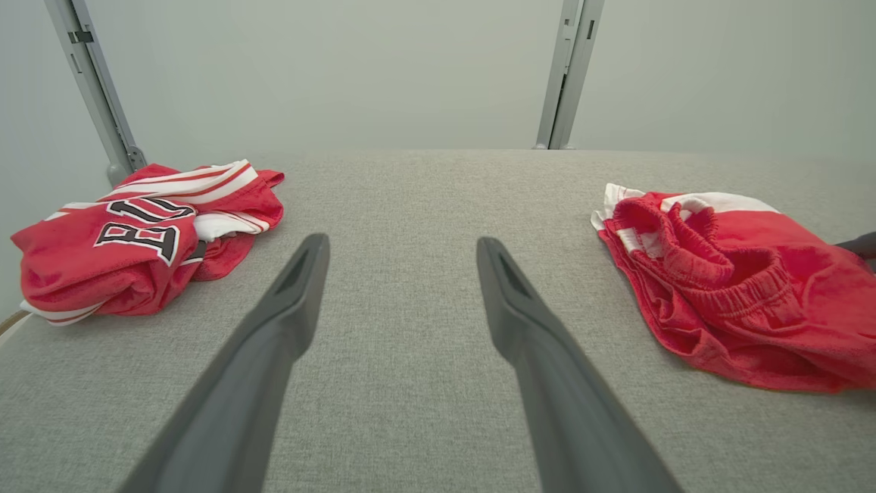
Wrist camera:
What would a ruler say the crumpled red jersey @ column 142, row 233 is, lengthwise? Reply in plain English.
The real-world length of the crumpled red jersey @ column 142, row 233 comes to approximately 249 mm.
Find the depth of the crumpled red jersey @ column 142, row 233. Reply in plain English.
Seen from the camera, the crumpled red jersey @ column 142, row 233 lies at a depth of 238 mm.
